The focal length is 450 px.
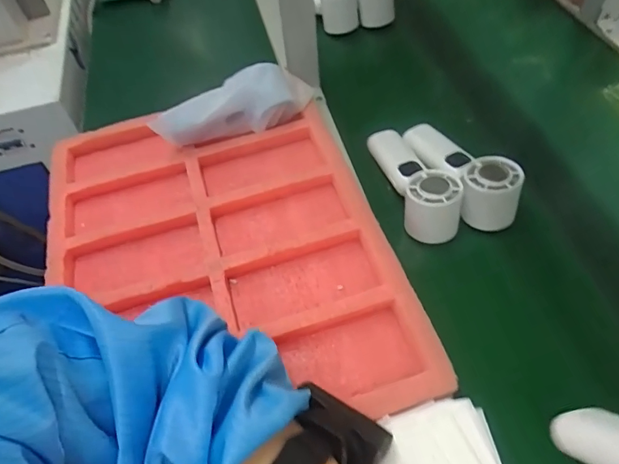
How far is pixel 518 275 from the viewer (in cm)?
88.8

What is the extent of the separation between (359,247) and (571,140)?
46.6 cm

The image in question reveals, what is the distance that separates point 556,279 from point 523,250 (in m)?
0.078

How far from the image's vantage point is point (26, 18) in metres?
0.679

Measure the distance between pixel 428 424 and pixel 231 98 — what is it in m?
0.397

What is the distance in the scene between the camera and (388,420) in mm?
332

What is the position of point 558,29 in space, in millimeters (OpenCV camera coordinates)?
(394, -321, 728)

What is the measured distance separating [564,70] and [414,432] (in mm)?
698

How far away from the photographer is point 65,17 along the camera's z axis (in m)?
0.699

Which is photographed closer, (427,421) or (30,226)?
(427,421)

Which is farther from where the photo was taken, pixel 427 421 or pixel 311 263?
pixel 311 263

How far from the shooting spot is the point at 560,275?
0.850 meters

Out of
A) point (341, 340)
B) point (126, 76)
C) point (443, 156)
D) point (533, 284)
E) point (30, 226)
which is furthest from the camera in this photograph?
point (126, 76)

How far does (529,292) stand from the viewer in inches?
35.39

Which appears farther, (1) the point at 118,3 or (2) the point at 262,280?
(1) the point at 118,3

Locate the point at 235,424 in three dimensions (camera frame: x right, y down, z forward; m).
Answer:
(-0.045, 0.115, 0.266)

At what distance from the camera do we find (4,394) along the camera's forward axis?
20.5 centimetres

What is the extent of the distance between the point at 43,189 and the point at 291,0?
22.13 inches

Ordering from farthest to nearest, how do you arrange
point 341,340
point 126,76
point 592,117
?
point 126,76
point 592,117
point 341,340

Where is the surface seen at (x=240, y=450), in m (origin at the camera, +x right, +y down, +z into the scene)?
(-0.039, 0.125, 0.255)

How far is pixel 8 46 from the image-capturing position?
26.53 inches

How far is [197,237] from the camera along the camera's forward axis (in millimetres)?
466

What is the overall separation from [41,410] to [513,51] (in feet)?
2.924
